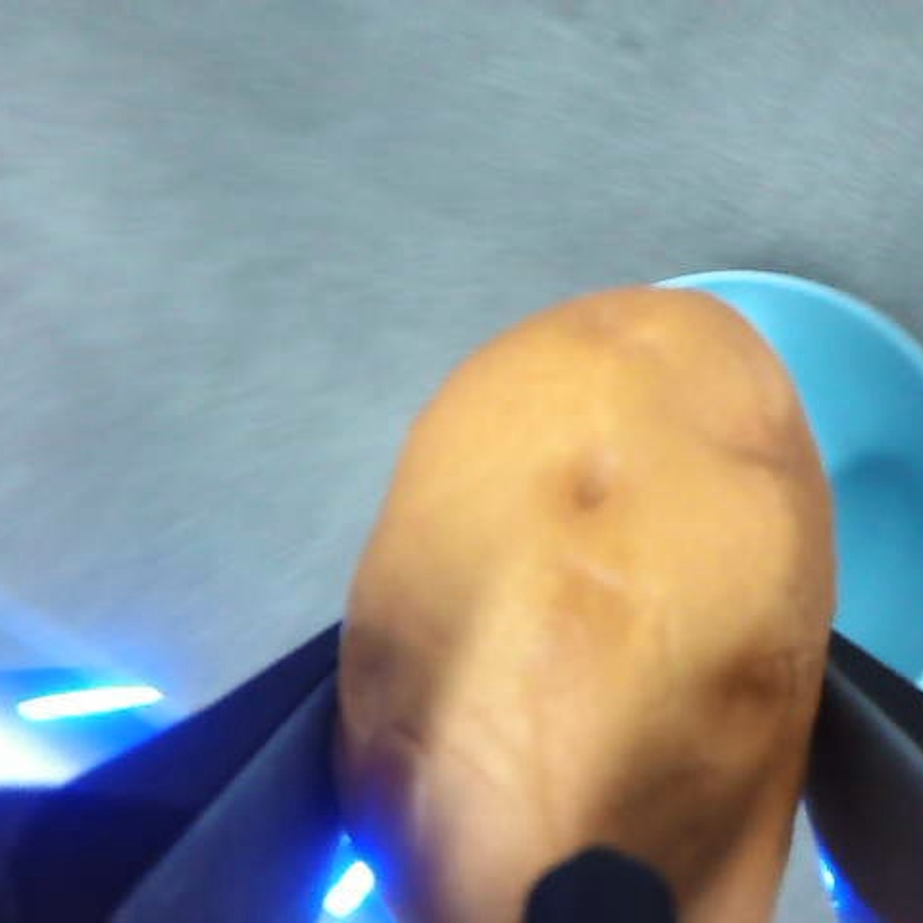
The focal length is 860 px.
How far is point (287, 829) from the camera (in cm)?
9.4
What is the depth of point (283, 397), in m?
0.281
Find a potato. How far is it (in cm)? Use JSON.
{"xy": [593, 598], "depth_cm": 8.0}
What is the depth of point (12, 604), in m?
0.281
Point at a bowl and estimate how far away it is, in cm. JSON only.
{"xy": [910, 500], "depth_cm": 23.0}
